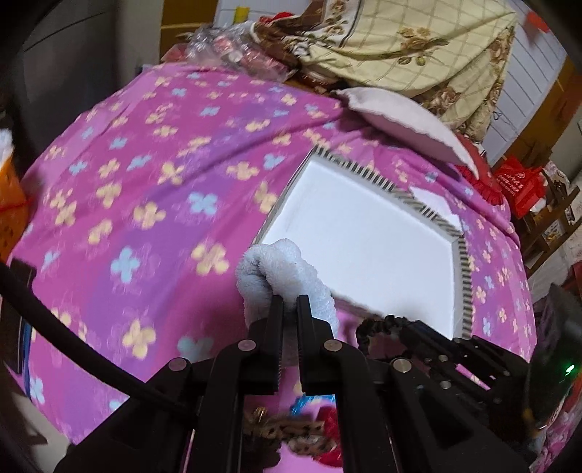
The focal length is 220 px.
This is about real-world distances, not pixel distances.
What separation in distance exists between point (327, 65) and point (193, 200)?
69.0cm

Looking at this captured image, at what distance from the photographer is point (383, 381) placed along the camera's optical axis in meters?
0.063

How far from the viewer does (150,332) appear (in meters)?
0.177

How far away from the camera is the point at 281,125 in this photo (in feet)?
1.222

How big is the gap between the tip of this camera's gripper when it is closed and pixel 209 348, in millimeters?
119

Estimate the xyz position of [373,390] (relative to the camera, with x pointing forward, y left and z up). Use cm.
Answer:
(5.3, -2.4, -4.3)

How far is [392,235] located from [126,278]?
36.7 cm

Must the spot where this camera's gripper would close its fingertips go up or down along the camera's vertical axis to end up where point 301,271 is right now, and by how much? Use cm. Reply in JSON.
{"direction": "up", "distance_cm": 2.0}

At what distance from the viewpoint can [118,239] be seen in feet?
0.690

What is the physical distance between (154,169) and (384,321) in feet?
1.098

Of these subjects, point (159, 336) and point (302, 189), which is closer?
point (159, 336)

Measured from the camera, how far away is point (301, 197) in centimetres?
31.3

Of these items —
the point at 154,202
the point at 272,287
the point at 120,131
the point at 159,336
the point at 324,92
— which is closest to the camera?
the point at 272,287

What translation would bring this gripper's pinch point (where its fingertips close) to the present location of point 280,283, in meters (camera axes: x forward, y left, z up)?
(-0.012, 0.005, 0.014)

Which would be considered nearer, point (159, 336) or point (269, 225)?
point (159, 336)

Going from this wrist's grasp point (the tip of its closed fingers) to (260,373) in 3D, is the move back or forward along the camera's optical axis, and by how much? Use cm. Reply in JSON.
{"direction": "back", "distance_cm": 6.3}

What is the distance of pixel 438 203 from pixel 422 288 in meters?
0.255

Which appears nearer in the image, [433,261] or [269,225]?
[269,225]

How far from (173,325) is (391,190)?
0.366 metres

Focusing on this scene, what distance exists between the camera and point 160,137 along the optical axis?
1.037ft

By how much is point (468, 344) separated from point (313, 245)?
0.695 feet

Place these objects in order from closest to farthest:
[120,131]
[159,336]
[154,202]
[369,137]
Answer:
[159,336], [154,202], [120,131], [369,137]

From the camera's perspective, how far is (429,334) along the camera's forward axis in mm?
148

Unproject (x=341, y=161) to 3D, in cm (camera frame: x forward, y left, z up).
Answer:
(33.5, -8.0, 13.2)

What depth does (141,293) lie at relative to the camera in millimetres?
194

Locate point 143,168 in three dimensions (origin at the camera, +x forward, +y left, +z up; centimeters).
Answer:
(25.6, 21.1, 10.8)

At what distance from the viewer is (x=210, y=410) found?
45mm
